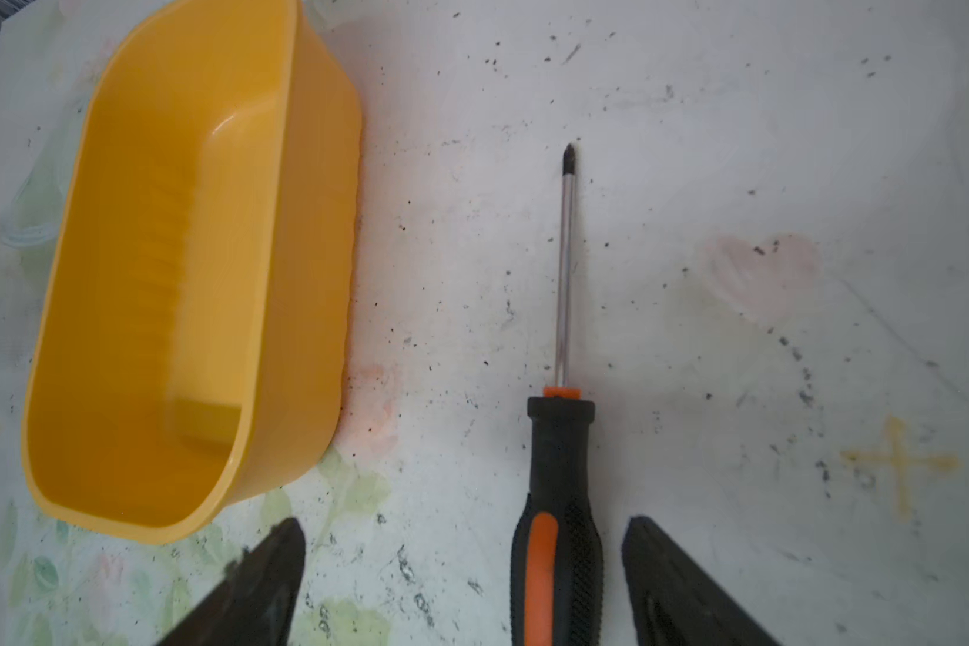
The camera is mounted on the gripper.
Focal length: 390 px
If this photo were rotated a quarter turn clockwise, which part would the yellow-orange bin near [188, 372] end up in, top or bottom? Top.
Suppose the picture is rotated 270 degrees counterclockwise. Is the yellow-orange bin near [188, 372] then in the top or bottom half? Top.
